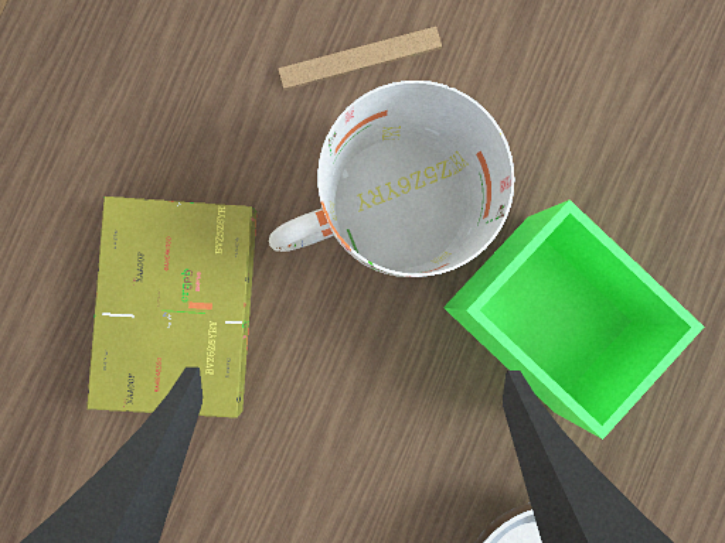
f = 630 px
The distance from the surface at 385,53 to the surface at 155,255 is 6.9 inches.
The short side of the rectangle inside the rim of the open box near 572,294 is 2.6 inches.
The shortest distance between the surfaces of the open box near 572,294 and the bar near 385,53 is 4.4 inches.
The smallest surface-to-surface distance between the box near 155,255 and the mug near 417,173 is 0.8 inches.
